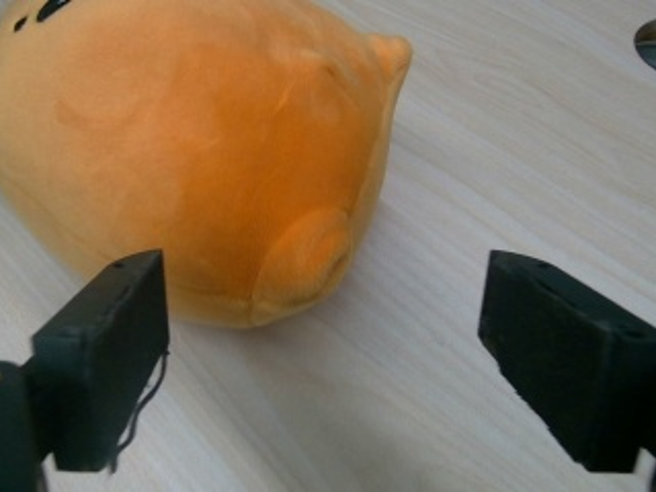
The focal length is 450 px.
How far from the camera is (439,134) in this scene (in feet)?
0.748

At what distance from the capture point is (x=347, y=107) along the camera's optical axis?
4.41 inches

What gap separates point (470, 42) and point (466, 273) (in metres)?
0.141

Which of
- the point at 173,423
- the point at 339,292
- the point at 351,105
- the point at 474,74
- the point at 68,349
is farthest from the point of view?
the point at 474,74

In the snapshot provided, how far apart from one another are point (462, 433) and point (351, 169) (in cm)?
10.9

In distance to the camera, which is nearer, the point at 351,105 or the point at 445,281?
the point at 351,105

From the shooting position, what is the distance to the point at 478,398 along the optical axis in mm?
174

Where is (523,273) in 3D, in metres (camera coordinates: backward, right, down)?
(-0.087, 0.036, 0.005)

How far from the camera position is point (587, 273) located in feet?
0.649

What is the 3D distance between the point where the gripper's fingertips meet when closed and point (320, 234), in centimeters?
1.0

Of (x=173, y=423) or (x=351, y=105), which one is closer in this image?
(x=351, y=105)

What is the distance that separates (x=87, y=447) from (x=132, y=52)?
0.315 ft

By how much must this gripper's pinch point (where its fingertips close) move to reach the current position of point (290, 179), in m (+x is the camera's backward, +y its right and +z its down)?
(-0.002, -0.008, -0.024)

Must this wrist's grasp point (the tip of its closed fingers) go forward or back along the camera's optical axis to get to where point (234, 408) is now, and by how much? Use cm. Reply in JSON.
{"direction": "forward", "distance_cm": 5.6}

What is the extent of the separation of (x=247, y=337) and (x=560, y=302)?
0.424 ft

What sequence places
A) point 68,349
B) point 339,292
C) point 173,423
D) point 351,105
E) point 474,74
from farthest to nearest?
point 474,74 > point 339,292 > point 173,423 > point 351,105 > point 68,349

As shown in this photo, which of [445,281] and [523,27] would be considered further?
[523,27]

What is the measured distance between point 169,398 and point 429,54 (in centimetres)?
22.0

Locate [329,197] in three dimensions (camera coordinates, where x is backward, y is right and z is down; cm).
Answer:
(-12.0, 0.0, -1.3)

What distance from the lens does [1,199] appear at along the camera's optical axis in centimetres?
20.6

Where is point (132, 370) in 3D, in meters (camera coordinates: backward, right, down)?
(-0.075, -0.034, 0.022)

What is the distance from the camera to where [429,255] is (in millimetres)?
199

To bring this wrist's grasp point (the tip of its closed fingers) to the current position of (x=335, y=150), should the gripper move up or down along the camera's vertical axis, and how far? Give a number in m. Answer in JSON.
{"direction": "up", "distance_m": 0.032}

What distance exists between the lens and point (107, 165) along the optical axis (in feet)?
0.374

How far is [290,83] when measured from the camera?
0.112 meters

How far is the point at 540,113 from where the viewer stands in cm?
23.5

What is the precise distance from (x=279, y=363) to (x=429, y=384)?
5.8cm
